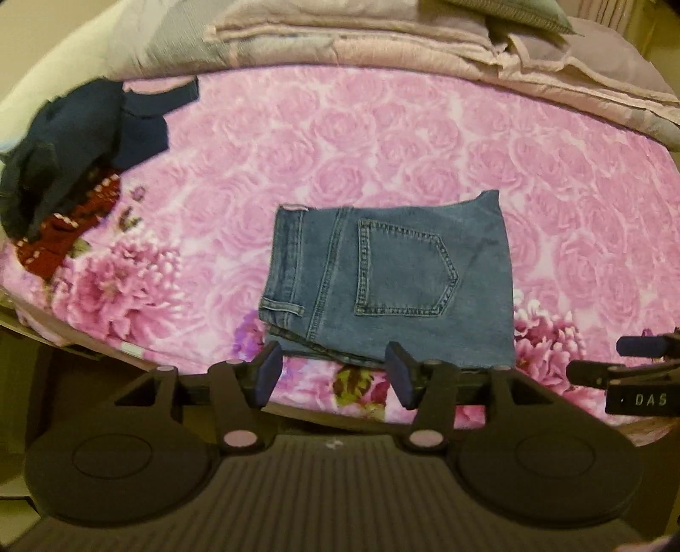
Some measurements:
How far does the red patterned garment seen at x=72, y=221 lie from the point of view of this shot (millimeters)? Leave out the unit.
478
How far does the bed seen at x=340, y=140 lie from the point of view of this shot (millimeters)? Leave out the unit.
549
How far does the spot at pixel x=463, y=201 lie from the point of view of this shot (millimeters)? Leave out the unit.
433
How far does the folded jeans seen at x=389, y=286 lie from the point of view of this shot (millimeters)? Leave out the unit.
383
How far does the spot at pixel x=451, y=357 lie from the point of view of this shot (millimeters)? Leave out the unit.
357
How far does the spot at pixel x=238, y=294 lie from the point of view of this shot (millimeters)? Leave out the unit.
428
